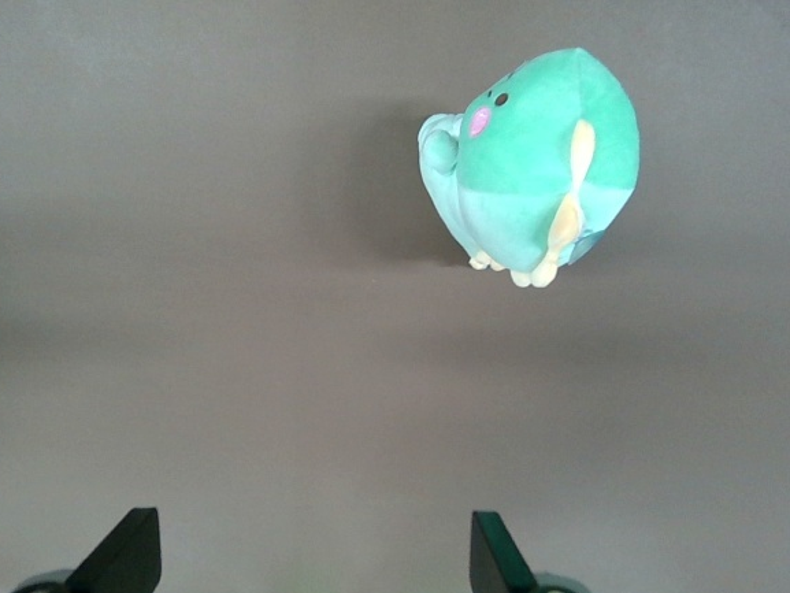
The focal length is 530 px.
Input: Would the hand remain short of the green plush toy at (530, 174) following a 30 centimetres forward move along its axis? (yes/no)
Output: no
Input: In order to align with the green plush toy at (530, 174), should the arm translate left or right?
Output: Should be right.
